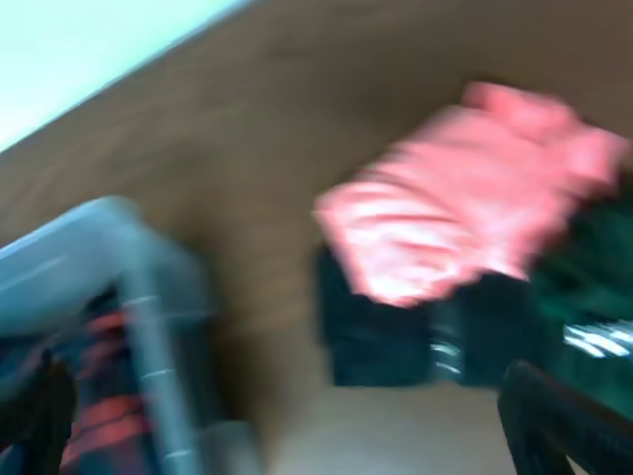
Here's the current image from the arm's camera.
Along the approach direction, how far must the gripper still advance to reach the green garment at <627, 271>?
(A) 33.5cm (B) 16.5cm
B
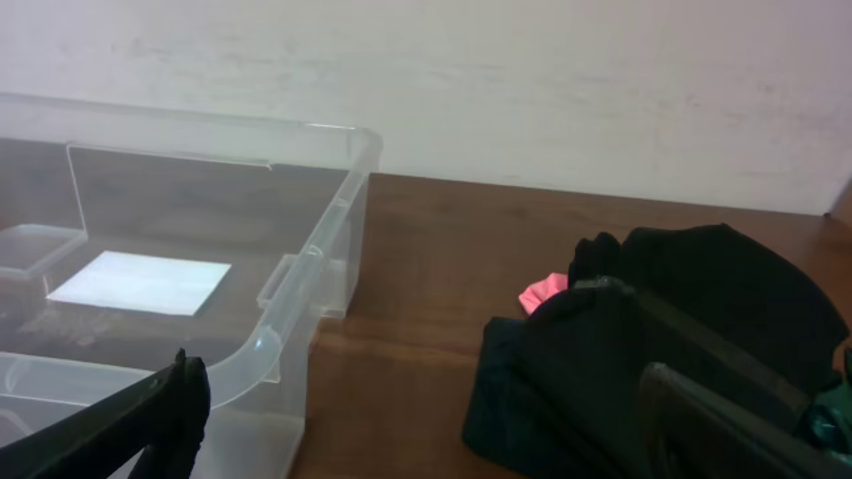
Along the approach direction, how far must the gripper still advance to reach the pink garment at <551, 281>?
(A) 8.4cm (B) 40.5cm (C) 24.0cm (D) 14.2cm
C
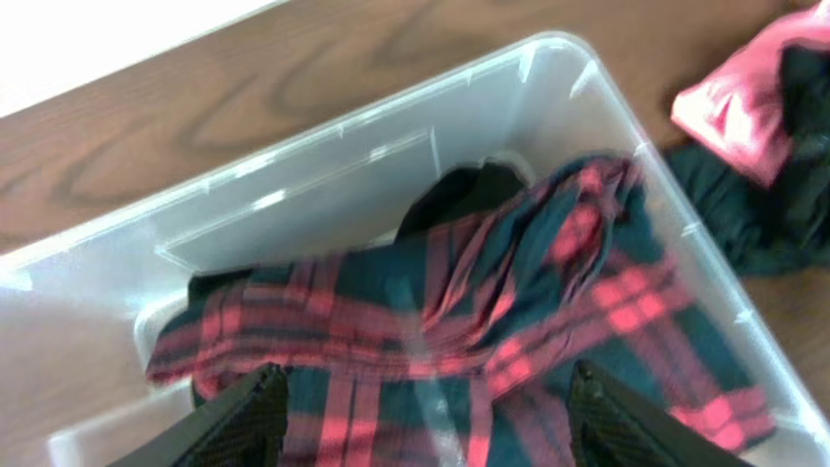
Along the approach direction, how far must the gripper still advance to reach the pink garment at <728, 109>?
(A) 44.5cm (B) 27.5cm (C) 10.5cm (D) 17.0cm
B
